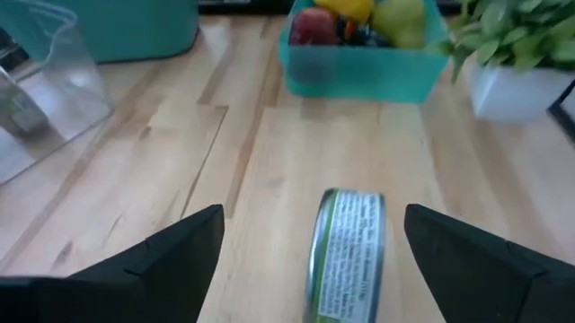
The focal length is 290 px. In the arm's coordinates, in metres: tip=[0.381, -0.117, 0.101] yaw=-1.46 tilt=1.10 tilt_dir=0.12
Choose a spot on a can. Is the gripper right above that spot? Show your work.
Can: at (347, 257)
Where the gripper would land: (313, 262)
Gap right in the image ≈ 0.016 m
Gap up in the image ≈ 0.001 m
Image right, in the arm's axes = (cos(yaw), sin(yaw)) = (cos(-1.46), sin(-1.46)) = (0.111, -0.994)
Image up, in the arm's axes = (-sin(yaw), cos(yaw)) = (0.994, 0.111)
Move = gap right · image right + gap up · image up = 0.016 · (0.111, -0.994) + 0.001 · (0.994, 0.111) = (0.003, -0.016) m
Target = tip + move = (0.381, -0.117) + (0.003, -0.016) = (0.384, -0.133) m
Distance to move = √(0.003² + (-0.016)²) = 0.016 m
Lined up (within 0.02 m)? 0.016 < 0.02, so yes
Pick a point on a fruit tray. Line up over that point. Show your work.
Fruit tray: at (359, 66)
Where the gripper would land: (313, 262)
Gap right in the image ≈ 0.065 m
Gap up in the image ≈ 0.232 m
Image right, in the arm's axes = (cos(yaw), sin(yaw)) = (cos(-1.46), sin(-1.46)) = (0.111, -0.994)
Image up, in the arm's axes = (-sin(yaw), cos(yaw)) = (0.994, 0.111)
Move = gap right · image right + gap up · image up = 0.065 · (0.111, -0.994) + 0.232 · (0.994, 0.111) = (0.238, -0.039) m
Target = tip + move = (0.381, -0.117) + (0.238, -0.039) = (0.619, -0.156) m
Distance to move = √(0.238² + (-0.039)²) = 0.241 m
Lined up before the move (within 0.02 m)? 0.241 ≥ 0.02, so no
